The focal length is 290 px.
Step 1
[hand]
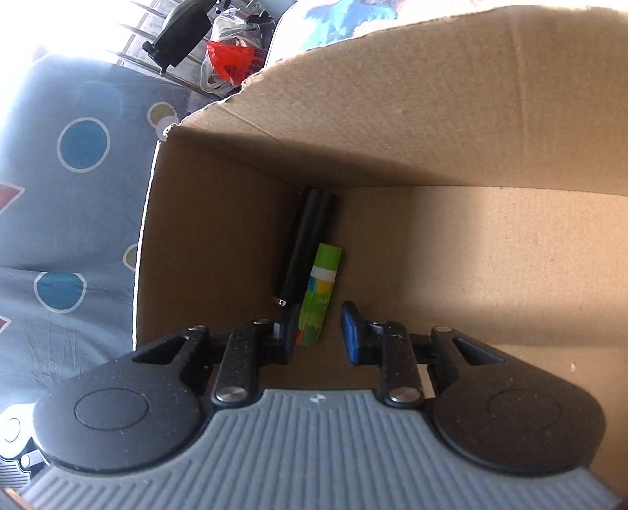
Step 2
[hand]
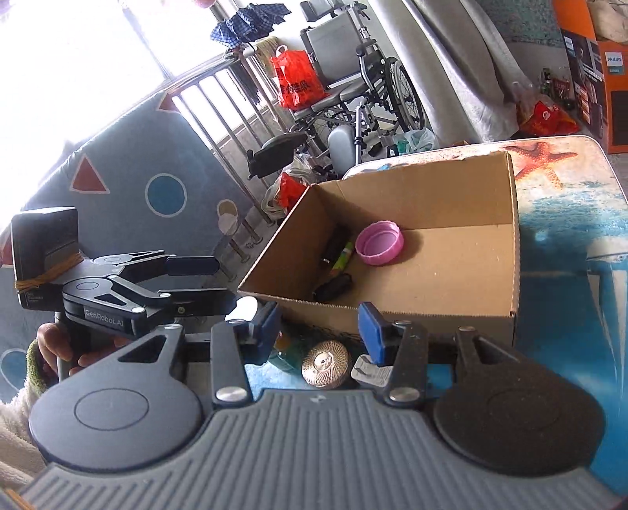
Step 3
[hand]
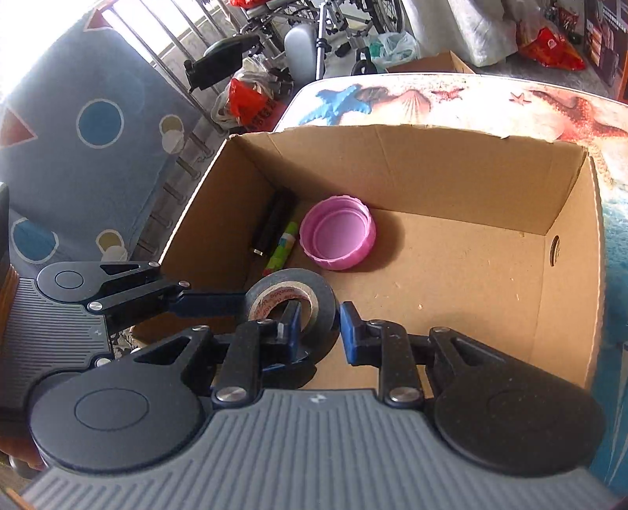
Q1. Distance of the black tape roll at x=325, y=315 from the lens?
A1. 147 millimeters

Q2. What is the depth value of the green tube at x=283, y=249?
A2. 319 millimeters

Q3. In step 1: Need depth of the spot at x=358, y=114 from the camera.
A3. 100 millimeters

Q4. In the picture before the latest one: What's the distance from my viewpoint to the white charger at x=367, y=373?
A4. 272 millimeters

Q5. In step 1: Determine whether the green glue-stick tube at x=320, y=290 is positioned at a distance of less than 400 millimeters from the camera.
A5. yes

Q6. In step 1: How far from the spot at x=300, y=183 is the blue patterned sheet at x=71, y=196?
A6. 1094 millimeters

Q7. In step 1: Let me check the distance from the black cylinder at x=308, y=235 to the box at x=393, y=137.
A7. 95 millimeters

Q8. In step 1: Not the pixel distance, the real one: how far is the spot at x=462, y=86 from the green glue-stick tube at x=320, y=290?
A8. 143 millimeters

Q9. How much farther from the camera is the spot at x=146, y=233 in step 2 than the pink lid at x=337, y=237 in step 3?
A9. 898 millimeters

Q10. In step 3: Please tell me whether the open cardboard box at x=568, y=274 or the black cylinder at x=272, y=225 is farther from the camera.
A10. the black cylinder

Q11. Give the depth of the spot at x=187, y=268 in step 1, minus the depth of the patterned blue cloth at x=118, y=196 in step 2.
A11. -946 millimeters

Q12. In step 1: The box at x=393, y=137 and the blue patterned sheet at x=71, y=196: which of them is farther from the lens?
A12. the blue patterned sheet

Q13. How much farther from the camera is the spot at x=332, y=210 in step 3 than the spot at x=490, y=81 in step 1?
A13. 256 millimeters

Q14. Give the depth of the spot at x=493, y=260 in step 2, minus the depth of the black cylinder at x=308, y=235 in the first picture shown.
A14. 148 millimeters

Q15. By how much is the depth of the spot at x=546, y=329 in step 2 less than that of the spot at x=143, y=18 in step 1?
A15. 672 millimeters

